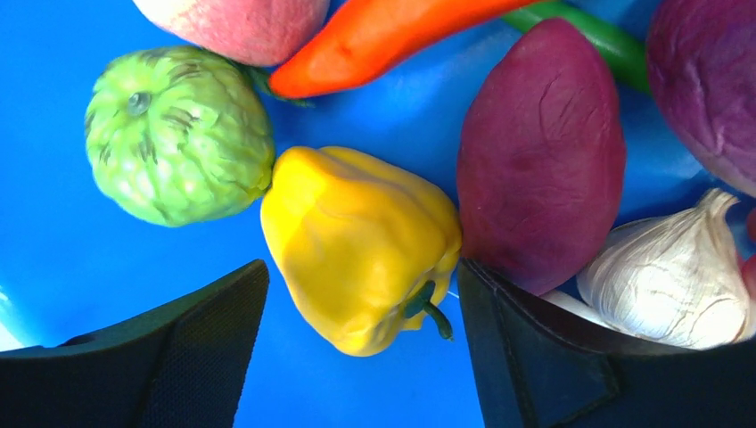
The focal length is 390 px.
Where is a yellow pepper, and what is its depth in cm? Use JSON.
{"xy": [352, 222], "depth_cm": 12.6}
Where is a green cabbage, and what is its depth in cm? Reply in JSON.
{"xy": [178, 133], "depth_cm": 12.2}
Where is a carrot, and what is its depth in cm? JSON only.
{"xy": [373, 40], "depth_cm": 11.6}
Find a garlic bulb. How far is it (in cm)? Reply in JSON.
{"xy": [669, 285], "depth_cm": 11.1}
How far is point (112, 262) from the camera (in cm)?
17.7
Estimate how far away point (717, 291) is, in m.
0.108
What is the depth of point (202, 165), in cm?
12.5
